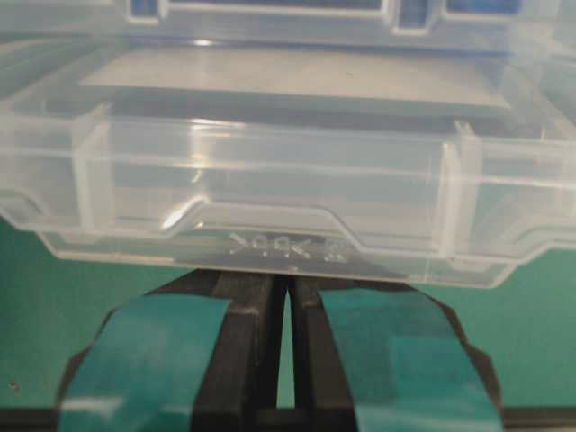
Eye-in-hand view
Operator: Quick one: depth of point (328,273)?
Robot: ~10.3 cm
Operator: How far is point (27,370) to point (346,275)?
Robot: ~27.8 cm
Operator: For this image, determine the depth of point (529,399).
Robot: ~30.6 cm
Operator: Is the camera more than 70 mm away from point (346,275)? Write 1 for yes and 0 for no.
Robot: 1
